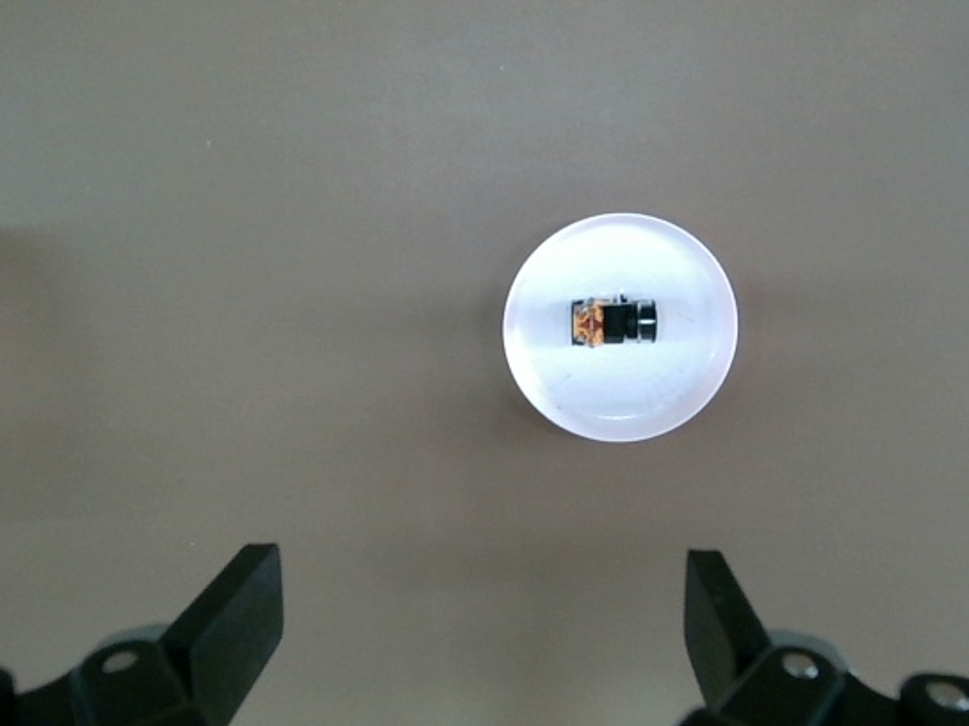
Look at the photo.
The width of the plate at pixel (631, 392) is 18.6cm.
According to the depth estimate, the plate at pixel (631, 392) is 57.0cm from the camera.
